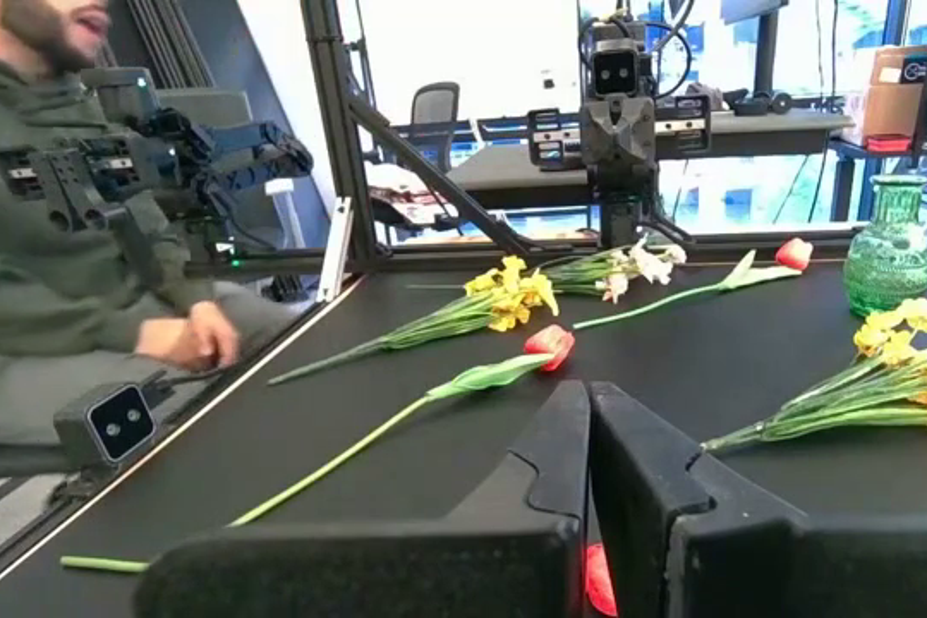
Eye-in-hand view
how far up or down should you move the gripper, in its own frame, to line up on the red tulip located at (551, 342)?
Down: 13.8 cm.
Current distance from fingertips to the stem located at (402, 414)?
Roughly 34.9 cm.
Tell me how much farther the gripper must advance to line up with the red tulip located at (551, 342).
Roughly 34.3 cm.
